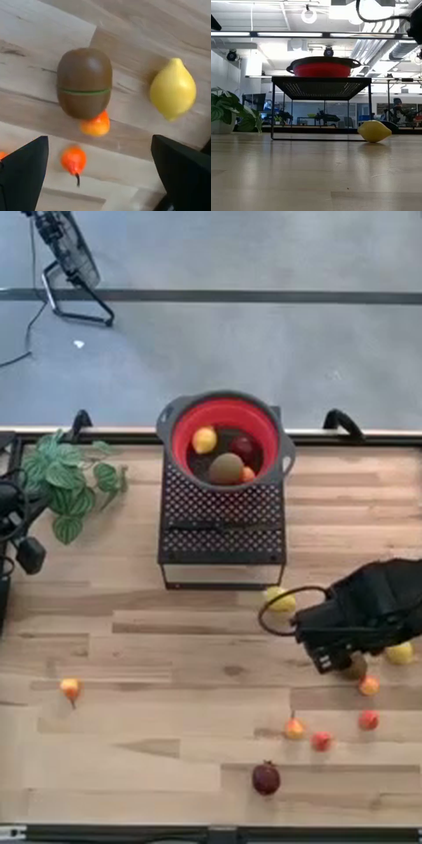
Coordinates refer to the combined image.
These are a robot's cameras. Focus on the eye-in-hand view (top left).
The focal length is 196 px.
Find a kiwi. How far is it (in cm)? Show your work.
Position in the image: (85, 82)
Opposite edges: (56, 83), (112, 83)
Span in the image = 112 - 56 = 56 px
Actual span ≈ 5.0 cm
Distance = focal length · actual span / span in the image = 196 · 5.0 / 56 = 17.5 cm
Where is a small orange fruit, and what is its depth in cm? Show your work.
Position in the image: (95, 125)
Opposite edges: (83, 132), (109, 120)
Span in the image = √((109 - 83)² + (132 - 120)²) = 29 px
Actual span ≈ 3.1 cm
Distance = focal length · actual span / span in the image = 196 · 3.1 / 29 = 21.0 cm
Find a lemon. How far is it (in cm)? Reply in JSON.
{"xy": [173, 89], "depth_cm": 18.9}
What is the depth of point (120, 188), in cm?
29.6
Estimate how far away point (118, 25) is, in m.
0.187
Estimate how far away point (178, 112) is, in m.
0.196
